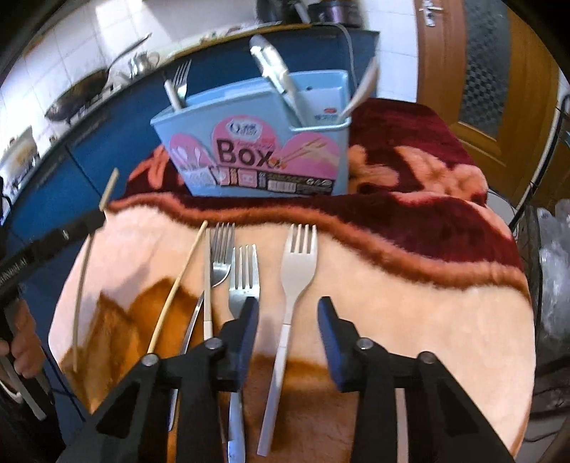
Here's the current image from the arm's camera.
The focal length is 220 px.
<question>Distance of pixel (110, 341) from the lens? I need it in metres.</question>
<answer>About 0.147 m.</answer>
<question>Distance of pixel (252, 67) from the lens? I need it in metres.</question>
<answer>About 0.601 m.</answer>
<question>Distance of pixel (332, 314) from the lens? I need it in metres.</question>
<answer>About 0.101 m.</answer>
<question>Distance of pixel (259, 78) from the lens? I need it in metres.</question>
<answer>About 0.167 m.</answer>
